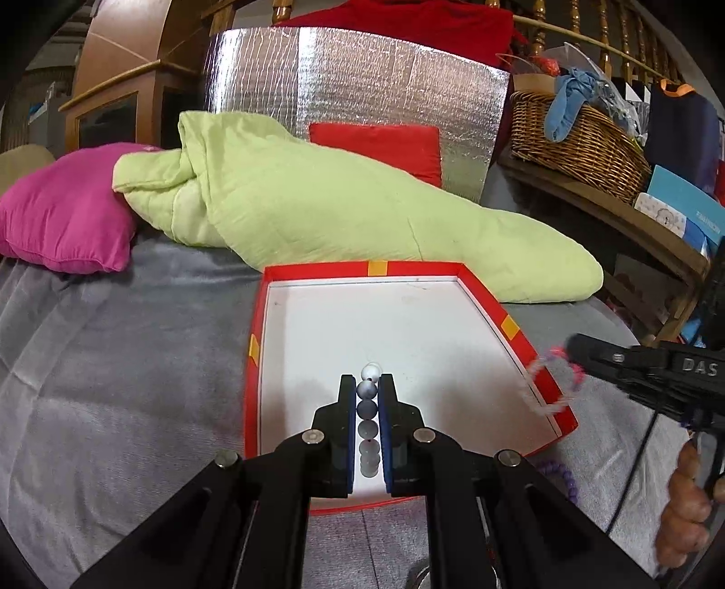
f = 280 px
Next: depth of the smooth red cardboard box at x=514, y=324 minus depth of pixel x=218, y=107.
-13.8 in
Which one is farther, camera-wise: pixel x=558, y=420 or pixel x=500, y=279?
pixel x=500, y=279
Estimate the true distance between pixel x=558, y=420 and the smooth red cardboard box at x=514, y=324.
4.6 in
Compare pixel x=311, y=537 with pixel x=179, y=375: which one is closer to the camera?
pixel x=311, y=537
